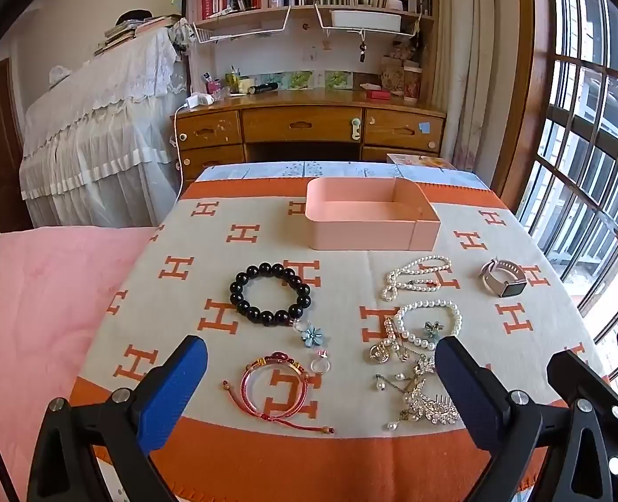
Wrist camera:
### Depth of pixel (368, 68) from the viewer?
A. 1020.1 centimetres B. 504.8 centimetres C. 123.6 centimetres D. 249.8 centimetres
C.

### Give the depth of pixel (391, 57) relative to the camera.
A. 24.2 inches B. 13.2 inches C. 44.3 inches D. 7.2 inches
C.

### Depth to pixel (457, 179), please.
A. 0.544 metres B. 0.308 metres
A.

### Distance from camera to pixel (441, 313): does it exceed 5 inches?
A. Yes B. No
A.

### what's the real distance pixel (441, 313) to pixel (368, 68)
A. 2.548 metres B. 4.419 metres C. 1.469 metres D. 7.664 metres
C.

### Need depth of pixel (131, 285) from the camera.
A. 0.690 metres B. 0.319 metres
B.

